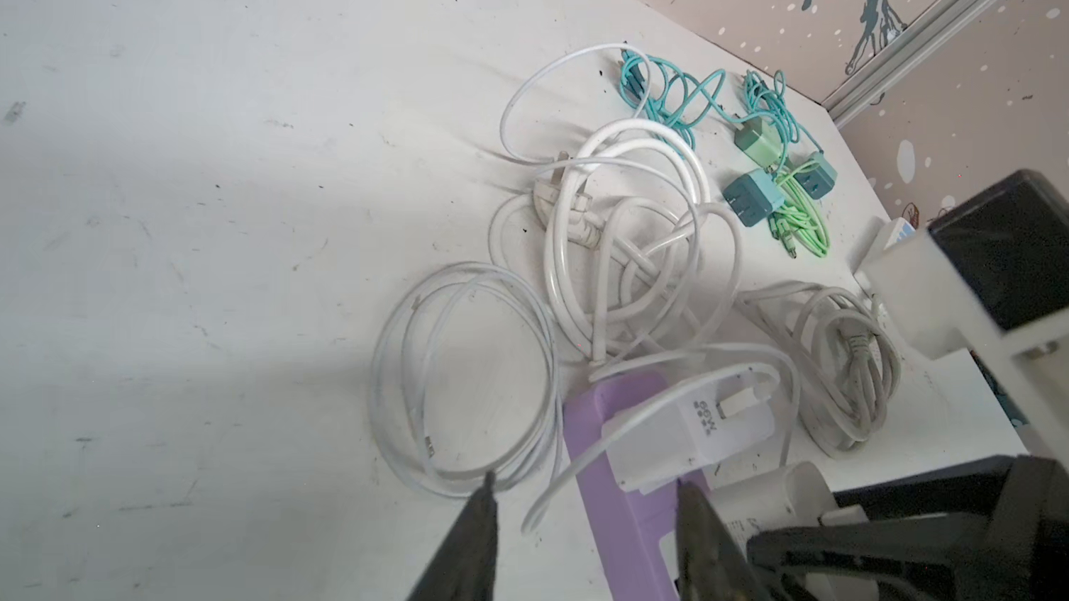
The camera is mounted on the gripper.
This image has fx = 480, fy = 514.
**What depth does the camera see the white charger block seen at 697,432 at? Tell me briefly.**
Depth: 179 millimeters.

